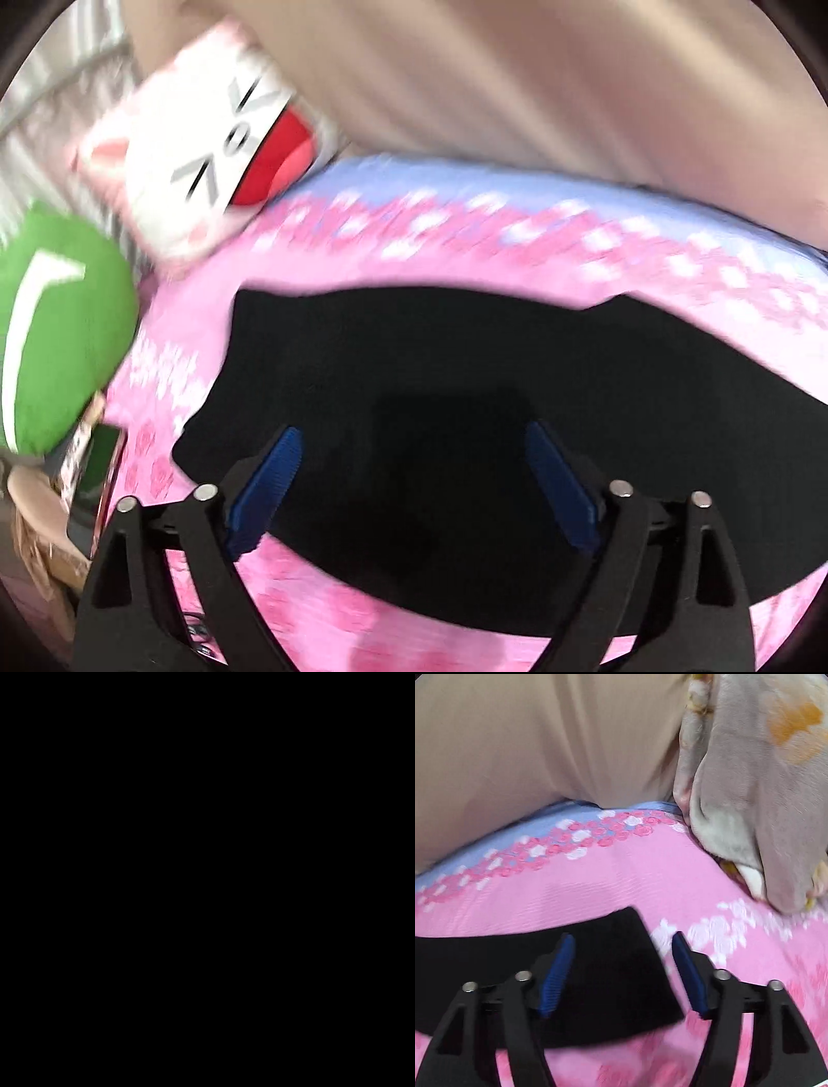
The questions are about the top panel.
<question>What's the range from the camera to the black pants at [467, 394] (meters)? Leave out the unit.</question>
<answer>0.20</answer>
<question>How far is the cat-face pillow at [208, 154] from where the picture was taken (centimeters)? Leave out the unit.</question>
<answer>31</answer>
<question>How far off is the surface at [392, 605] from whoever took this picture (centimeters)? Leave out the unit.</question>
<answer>13</answer>
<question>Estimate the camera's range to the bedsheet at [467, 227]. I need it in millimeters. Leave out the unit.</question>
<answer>331</answer>
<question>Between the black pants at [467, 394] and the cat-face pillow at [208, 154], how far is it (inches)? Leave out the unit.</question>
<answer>17</answer>
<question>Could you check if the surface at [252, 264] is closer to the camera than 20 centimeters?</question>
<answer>no</answer>
